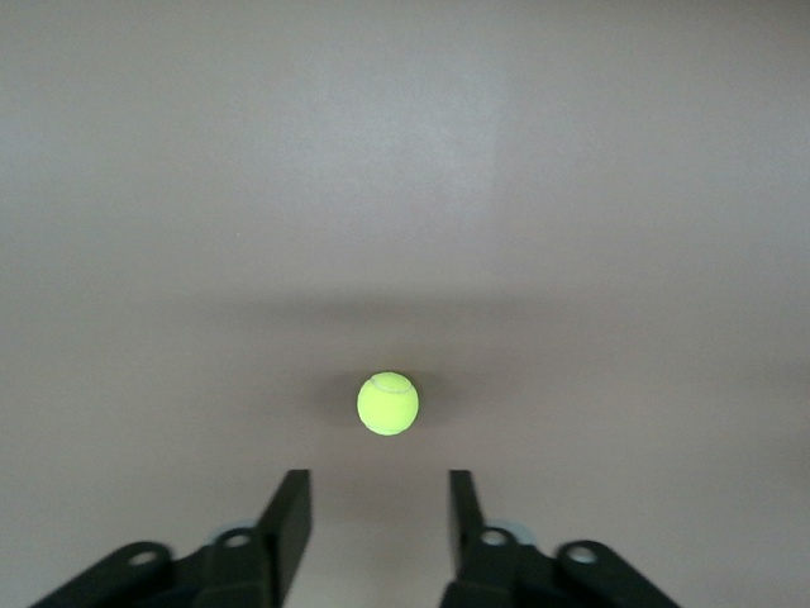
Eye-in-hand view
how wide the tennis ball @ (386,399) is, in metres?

0.059 metres wide.

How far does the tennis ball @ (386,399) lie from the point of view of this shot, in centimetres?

Around 46.5 centimetres.

